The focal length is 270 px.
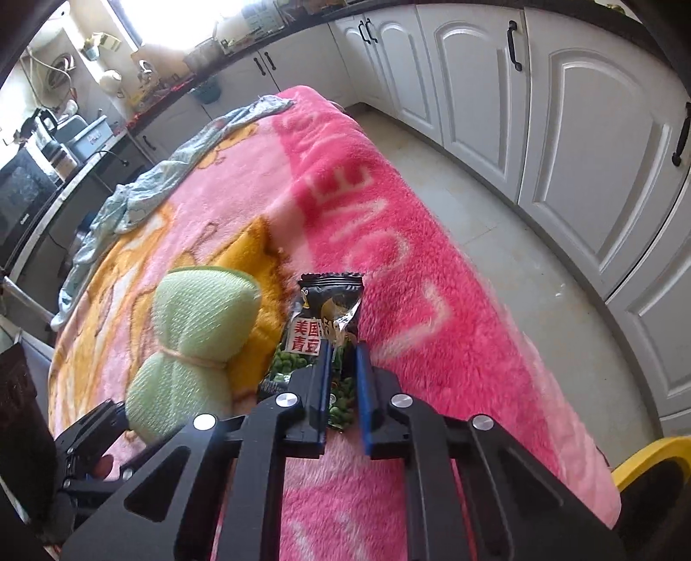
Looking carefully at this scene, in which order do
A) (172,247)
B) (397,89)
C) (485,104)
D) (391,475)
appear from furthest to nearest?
(397,89) > (485,104) > (172,247) > (391,475)

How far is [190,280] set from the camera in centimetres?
15.2

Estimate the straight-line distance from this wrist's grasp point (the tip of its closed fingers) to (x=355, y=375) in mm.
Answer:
17

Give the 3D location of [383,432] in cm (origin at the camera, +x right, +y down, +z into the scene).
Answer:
(1.2, 4.5, 7.0)

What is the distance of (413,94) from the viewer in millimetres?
833

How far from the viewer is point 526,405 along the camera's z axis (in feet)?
0.283

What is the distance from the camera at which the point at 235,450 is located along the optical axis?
0.214 ft

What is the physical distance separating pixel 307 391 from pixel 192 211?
0.287 metres

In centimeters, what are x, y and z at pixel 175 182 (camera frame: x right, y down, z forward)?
(-28.6, -17.3, 36.0)

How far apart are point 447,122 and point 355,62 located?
75.2 cm

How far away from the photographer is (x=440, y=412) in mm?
100

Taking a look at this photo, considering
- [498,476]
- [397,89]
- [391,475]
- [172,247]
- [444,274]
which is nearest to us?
[498,476]

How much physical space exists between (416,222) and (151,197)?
0.423 meters

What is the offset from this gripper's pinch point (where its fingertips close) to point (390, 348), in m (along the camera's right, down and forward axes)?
(0.022, -0.005, -0.004)

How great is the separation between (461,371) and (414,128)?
124.4 centimetres

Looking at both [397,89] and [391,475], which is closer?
[391,475]

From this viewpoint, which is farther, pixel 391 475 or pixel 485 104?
pixel 485 104

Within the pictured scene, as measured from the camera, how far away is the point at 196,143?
404 millimetres

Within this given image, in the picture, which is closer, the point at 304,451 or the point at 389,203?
the point at 304,451

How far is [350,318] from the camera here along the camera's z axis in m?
0.126

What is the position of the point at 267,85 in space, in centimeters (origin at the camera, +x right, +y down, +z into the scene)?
(-41.9, -109.3, 111.0)

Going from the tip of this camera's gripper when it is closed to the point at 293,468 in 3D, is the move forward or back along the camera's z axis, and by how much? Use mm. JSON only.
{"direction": "back", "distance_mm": 21}

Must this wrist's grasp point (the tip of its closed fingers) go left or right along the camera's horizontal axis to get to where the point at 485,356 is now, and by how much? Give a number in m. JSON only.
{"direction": "right", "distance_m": 0.063}

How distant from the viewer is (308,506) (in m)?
0.095

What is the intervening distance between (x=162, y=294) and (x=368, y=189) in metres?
0.167

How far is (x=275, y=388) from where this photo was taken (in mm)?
118

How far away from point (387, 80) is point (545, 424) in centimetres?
131.2
